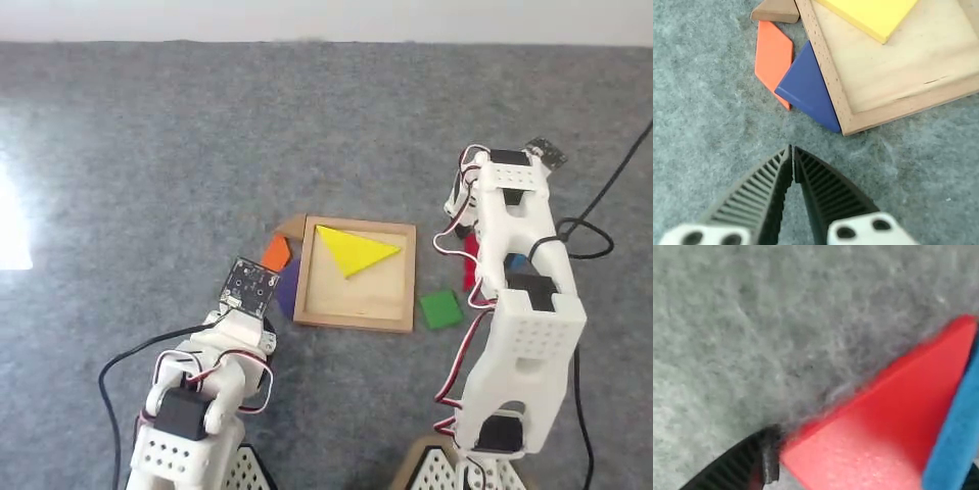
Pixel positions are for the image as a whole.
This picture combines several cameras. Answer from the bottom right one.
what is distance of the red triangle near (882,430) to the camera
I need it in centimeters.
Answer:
About 11.0 centimeters.
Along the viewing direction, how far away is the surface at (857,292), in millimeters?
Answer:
About 100 millimeters from the camera.
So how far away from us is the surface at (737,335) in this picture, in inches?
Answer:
The camera is 4.2 inches from the surface at (737,335).
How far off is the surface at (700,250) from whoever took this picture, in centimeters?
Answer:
The surface at (700,250) sits about 9.7 centimeters away.
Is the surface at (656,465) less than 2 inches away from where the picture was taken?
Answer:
Nope.
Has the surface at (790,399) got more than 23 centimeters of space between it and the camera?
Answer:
Nope.
